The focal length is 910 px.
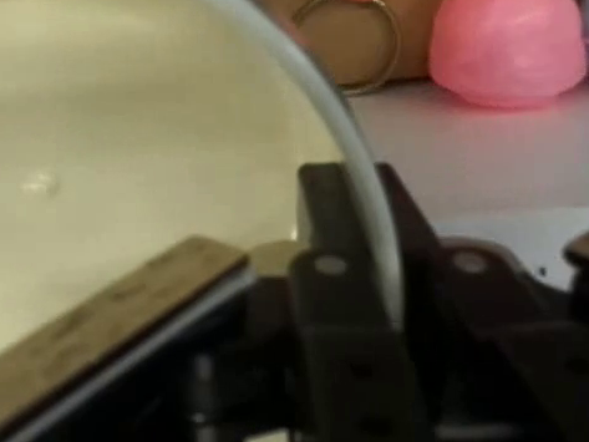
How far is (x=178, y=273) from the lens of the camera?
12.4 cm

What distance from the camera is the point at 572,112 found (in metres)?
0.259

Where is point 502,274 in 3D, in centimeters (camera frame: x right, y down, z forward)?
(2.8, 0.7, 13.1)

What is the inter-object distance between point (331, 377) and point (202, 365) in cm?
2.4

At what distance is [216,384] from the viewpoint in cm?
12.1

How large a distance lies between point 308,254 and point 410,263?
1.6 cm

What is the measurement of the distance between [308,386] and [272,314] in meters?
0.029

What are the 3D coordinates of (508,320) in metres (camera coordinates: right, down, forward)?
(0.025, 0.012, 0.114)

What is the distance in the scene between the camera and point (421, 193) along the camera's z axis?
0.217 m

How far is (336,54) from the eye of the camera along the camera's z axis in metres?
0.296

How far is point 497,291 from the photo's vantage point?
0.410 ft

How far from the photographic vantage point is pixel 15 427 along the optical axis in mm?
93

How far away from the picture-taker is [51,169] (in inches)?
7.18

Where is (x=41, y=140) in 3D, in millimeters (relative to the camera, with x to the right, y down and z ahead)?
(-51, -16, 180)

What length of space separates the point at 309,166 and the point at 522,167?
0.249 ft

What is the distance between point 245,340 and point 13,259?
3.33 inches

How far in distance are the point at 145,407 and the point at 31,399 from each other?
1.5cm

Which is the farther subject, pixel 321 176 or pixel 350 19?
pixel 350 19

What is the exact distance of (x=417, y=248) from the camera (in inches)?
5.53
